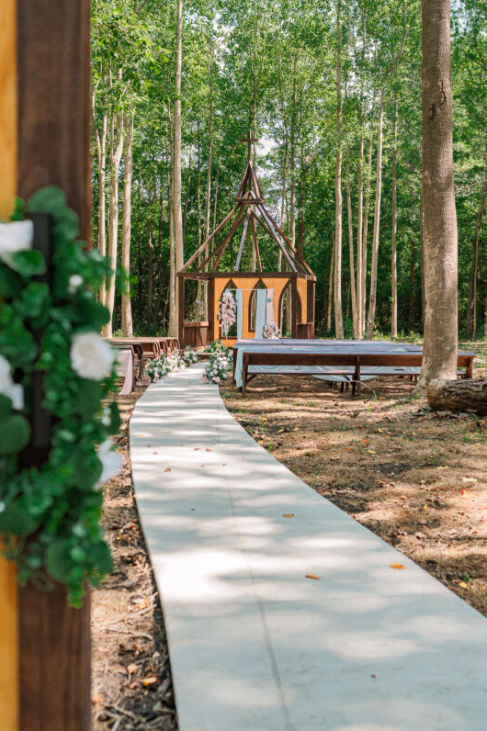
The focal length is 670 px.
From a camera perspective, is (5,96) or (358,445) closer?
(5,96)

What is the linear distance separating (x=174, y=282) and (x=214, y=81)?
9.36m

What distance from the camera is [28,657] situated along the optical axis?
52.8 inches

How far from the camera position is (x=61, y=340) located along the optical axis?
1.21 metres

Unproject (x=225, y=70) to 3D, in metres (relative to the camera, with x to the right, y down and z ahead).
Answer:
(-0.75, -12.30, 27.94)

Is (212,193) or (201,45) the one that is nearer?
(201,45)

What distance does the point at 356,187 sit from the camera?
3178cm

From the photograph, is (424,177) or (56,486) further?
(424,177)

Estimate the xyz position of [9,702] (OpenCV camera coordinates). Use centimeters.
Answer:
(-46, 66, 134)

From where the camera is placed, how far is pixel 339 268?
74.7ft

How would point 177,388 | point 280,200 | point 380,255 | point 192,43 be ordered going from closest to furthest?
point 177,388 < point 192,43 < point 280,200 < point 380,255

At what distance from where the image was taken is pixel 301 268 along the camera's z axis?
20.0 metres

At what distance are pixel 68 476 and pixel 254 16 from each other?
28016 mm

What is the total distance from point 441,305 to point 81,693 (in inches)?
286

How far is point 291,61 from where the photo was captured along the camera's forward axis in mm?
27127

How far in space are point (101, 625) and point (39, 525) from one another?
164 cm

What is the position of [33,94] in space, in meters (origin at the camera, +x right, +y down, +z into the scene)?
(-0.42, -0.54, 1.33)

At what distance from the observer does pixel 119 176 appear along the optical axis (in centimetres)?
3174

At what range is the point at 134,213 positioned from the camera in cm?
3627

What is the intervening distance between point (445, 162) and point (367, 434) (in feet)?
11.1

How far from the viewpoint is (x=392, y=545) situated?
3.63m

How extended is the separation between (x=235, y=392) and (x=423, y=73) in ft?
17.3

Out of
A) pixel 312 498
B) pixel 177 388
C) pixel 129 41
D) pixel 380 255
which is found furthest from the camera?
pixel 380 255
